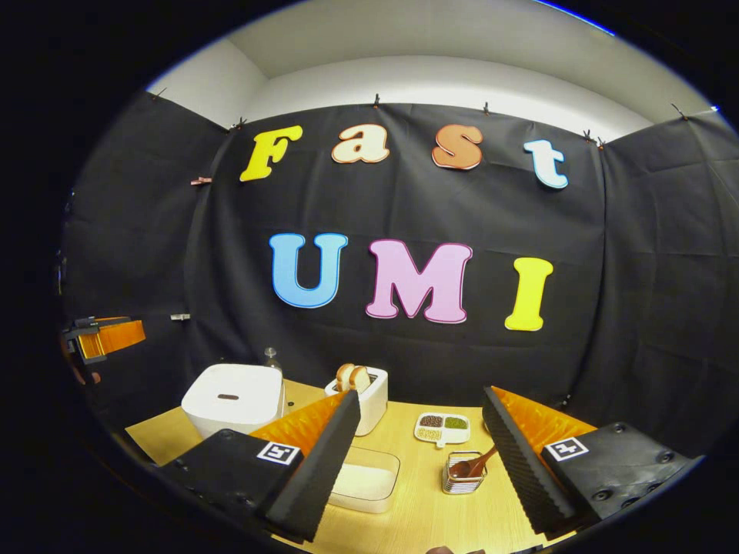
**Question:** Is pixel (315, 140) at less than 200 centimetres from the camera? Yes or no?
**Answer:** Yes

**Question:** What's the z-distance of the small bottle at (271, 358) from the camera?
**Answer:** Approximately 75.9 centimetres

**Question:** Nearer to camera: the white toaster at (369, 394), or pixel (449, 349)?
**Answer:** The white toaster at (369, 394)

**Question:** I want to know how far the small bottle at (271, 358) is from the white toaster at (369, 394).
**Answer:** Approximately 38.6 centimetres

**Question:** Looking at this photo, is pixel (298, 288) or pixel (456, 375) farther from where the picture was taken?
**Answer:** Pixel (298, 288)

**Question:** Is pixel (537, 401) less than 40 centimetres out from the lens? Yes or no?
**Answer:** No

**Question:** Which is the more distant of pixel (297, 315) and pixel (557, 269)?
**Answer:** Pixel (297, 315)

